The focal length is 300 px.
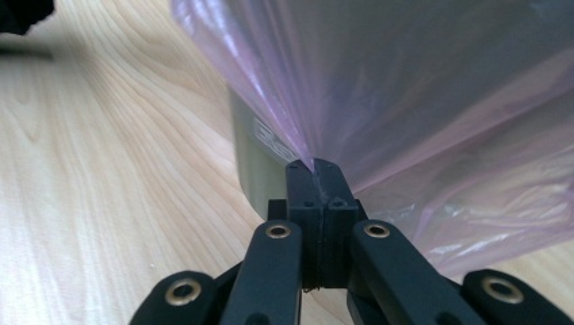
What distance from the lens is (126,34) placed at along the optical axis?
0.33m

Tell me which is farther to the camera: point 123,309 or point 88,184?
point 88,184

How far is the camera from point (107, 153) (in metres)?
0.22

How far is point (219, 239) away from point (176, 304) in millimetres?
138

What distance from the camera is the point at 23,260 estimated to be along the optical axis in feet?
0.53

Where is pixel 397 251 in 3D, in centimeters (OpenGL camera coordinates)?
(2.4, -1.9, -6.3)

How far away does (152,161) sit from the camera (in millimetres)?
217

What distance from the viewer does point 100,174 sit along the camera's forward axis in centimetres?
20.4

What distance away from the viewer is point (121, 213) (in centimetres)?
18.7

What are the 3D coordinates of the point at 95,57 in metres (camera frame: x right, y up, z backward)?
(-0.190, 0.104, -0.291)

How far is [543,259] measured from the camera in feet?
0.69

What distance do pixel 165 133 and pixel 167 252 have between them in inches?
4.03

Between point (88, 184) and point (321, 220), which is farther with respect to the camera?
point (88, 184)

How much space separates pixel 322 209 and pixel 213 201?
5.44 inches

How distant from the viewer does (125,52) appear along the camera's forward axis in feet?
0.99

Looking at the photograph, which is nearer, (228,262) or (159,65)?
(228,262)

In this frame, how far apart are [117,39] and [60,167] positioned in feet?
0.59
